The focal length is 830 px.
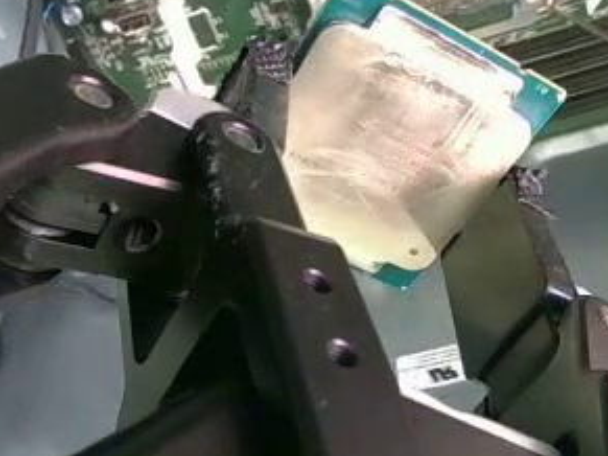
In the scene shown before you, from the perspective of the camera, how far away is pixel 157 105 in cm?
12.1

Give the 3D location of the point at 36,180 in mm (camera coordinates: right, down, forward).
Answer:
(-31, -6, 98)

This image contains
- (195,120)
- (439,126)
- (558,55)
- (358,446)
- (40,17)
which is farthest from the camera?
(558,55)

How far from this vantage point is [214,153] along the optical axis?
0.350ft

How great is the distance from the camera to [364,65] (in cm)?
13.6

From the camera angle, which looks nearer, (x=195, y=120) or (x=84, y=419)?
(x=195, y=120)

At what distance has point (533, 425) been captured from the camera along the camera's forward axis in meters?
0.11

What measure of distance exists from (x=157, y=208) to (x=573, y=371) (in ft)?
0.19

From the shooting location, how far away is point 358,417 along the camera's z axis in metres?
0.07

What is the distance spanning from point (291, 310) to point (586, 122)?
284 mm

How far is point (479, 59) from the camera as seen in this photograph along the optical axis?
5.40 inches

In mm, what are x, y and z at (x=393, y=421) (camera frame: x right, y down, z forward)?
(8, 17, 74)

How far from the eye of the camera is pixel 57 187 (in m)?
0.10

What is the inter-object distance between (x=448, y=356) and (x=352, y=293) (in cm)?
19.2

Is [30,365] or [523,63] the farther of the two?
[30,365]

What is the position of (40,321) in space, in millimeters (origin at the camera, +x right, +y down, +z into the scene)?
(-116, 41, 372)

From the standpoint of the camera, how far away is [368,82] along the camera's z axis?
0.14m

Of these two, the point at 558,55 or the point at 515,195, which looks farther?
the point at 558,55

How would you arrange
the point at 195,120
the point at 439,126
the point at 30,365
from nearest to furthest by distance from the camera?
1. the point at 195,120
2. the point at 439,126
3. the point at 30,365

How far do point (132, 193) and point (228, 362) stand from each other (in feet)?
0.09

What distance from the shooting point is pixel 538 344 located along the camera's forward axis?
0.12 metres

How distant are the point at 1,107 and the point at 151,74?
0.25 meters
